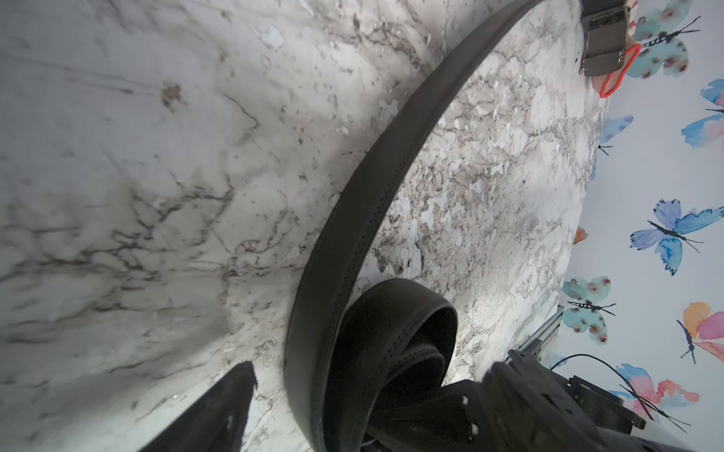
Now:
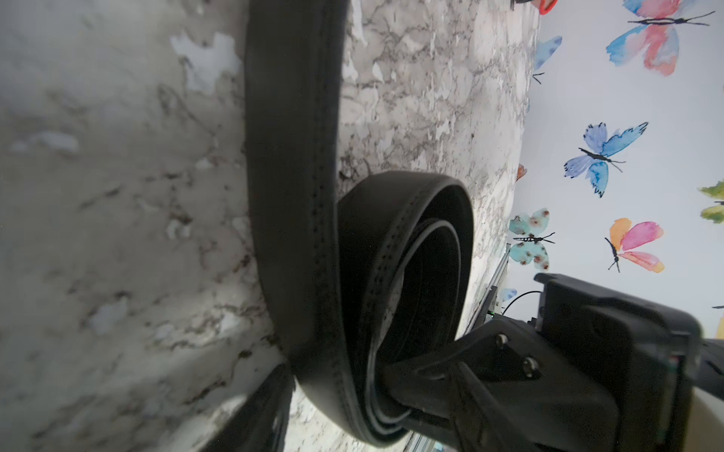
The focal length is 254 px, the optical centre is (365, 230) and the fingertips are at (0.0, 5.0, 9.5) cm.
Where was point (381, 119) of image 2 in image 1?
[455, 151]
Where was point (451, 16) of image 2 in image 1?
[512, 95]
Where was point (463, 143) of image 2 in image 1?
[514, 184]
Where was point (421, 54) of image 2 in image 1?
[486, 116]
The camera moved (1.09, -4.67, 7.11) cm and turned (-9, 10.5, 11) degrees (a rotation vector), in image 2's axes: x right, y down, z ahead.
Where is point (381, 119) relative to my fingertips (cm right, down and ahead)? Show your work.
In image 1: (455, 151)
Lens distortion: small, but non-square pixels can throw off triangulation
Estimated depth ≈ 12.1 cm
Right of the camera ≈ 0.8 cm
Down from the camera ≈ -4.9 cm
Offset = (right, down, depth) - fingertips = (0.8, -4.9, 12.1) - (0.0, 5.0, 9.5) = (0.8, -9.9, 2.6) cm
Between the fingers? no
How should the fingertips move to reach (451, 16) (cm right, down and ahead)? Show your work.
In image 1: (512, 95)
Lens distortion: small, but non-square pixels can throw off triangulation
Estimated depth ≈ 16.4 cm
Right of the camera ≈ 5.6 cm
Down from the camera ≈ -13.0 cm
Offset = (right, down, depth) - fingertips = (5.6, -13.0, 16.4) - (0.0, 5.0, 9.5) = (5.6, -18.0, 6.9) cm
Between the fingers? no
